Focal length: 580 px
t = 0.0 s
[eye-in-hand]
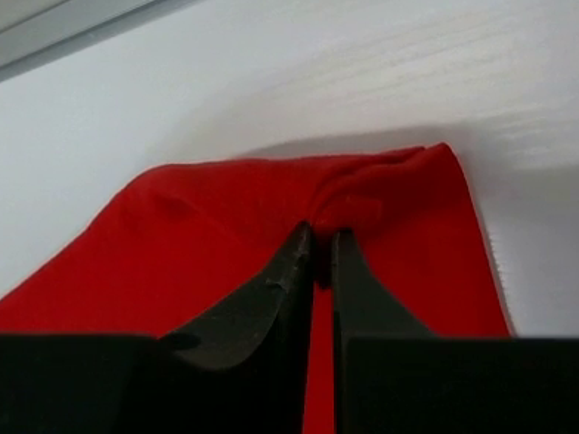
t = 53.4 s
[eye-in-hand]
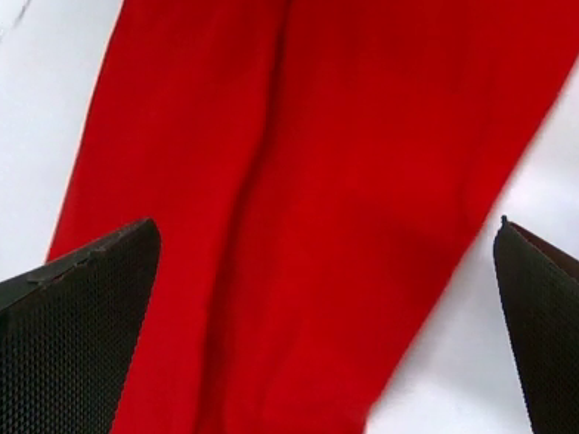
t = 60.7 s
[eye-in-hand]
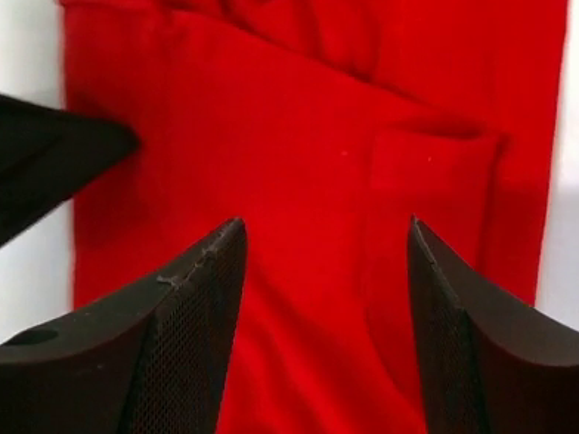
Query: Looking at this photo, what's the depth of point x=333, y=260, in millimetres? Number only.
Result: 239
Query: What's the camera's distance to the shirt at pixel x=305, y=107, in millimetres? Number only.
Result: 239
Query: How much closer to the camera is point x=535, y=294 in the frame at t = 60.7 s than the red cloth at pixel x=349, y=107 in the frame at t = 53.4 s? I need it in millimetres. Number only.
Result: 35
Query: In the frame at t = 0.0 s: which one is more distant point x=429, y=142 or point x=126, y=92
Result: point x=126, y=92
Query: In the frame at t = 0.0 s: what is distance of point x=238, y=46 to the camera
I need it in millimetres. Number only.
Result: 248
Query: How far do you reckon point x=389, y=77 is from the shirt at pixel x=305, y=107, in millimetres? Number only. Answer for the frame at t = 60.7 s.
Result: 37
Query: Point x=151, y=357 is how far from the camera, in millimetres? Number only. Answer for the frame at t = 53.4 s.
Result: 315
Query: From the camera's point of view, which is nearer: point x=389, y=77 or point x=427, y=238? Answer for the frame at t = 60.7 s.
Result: point x=427, y=238
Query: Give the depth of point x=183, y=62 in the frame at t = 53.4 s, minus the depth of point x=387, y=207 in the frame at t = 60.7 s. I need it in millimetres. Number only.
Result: 53
